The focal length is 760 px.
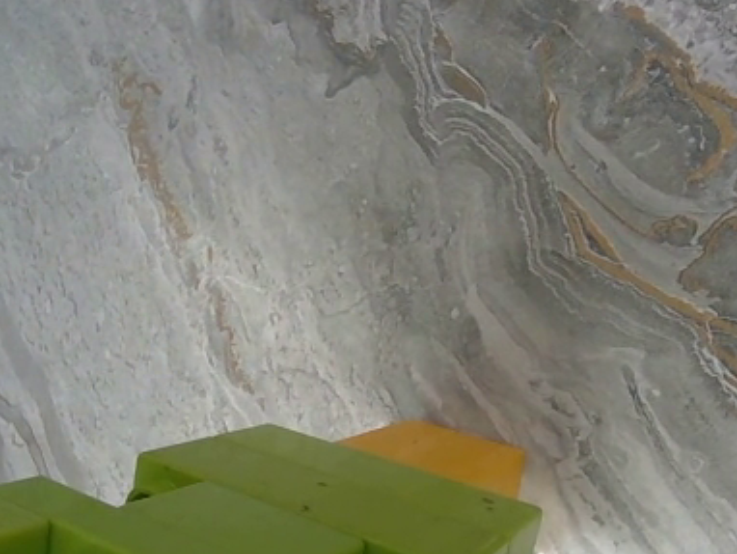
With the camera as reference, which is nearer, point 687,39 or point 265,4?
point 687,39

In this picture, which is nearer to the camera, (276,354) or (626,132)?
(626,132)

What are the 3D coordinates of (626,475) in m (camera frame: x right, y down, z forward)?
(0.058, 0.044, 0.161)

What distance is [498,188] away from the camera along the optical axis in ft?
0.60

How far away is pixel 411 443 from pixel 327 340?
4.7 centimetres

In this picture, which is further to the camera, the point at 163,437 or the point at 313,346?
the point at 163,437

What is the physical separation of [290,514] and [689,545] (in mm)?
93

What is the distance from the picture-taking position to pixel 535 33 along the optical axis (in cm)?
18.1

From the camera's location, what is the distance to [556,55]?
0.582ft

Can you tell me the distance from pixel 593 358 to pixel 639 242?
28 mm

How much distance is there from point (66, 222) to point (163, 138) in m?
0.06

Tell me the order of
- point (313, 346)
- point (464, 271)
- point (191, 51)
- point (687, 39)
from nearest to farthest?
point (687, 39), point (464, 271), point (313, 346), point (191, 51)

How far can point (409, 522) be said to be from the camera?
0.12m

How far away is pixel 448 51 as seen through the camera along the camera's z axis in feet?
0.64

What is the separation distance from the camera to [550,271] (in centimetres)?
17.5

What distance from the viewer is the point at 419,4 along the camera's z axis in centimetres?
20.0

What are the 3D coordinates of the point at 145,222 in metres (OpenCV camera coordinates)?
(-0.073, -0.017, 0.258)

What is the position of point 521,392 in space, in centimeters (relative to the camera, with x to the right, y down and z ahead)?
(3.7, 2.8, 17.7)

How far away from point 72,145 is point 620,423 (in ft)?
0.71

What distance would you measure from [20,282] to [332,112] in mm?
156

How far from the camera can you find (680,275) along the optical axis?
0.16 metres

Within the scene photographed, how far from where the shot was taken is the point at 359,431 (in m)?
0.20

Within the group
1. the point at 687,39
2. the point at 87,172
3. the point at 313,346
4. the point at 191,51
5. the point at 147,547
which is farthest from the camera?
the point at 87,172
